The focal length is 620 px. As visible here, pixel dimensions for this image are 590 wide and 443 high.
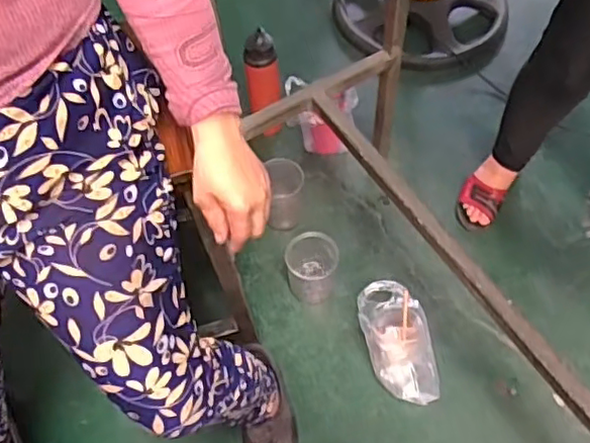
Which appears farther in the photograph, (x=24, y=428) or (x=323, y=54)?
(x=323, y=54)

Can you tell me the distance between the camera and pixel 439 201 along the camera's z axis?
146.9cm

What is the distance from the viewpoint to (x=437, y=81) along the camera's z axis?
5.619 feet

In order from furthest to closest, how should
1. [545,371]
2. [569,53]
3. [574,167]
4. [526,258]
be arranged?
[574,167], [526,258], [569,53], [545,371]

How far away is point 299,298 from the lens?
4.412 ft

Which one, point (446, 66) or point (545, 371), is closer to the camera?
point (545, 371)

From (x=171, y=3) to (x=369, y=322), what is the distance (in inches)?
31.09

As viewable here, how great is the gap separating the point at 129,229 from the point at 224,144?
0.135 meters

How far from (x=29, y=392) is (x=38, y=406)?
0.053m

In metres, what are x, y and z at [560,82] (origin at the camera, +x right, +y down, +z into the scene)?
(0.452, -0.237, 1.060)

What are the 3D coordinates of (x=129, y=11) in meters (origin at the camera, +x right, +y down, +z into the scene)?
(-0.148, -0.188, 0.558)

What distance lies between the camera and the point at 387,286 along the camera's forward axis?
1247 millimetres

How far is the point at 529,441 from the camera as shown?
3.850ft

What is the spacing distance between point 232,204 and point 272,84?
86.9 centimetres

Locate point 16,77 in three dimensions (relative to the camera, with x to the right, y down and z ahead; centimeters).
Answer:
(-24.0, -12.4, 53.7)

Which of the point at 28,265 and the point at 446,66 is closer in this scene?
the point at 28,265

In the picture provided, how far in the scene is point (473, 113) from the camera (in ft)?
5.421

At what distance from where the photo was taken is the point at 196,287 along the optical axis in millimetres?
1415

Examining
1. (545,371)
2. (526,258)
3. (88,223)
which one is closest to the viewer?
(88,223)

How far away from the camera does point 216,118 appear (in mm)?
611

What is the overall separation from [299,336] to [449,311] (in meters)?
0.322

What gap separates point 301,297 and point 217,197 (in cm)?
74.6

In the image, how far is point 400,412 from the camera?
1.200 metres
